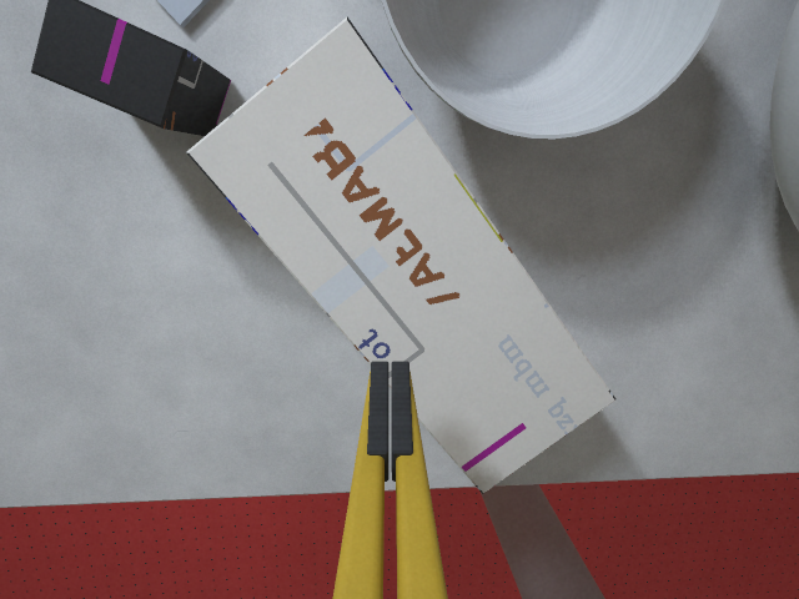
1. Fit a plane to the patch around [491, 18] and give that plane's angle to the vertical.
90 deg
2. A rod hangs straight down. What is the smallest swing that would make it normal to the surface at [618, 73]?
64 deg
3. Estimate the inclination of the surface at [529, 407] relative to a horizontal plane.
0 deg
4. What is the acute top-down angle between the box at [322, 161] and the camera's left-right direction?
53 deg
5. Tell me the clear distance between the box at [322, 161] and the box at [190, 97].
0.8 centimeters
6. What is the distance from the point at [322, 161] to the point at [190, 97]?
4.9 centimeters
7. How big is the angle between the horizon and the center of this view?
74 deg
